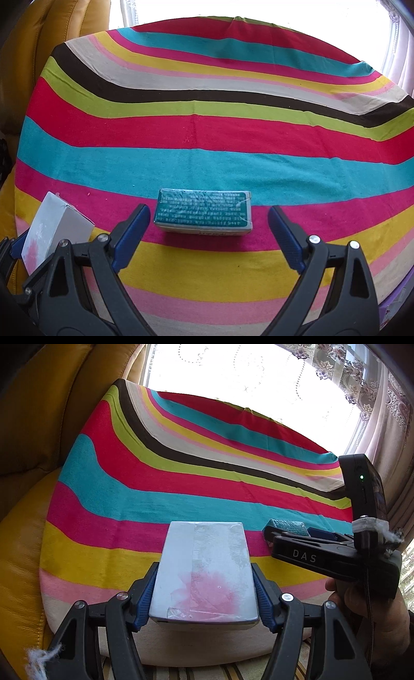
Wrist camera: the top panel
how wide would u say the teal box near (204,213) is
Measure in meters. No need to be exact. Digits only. 0.03
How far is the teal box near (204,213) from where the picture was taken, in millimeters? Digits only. 106
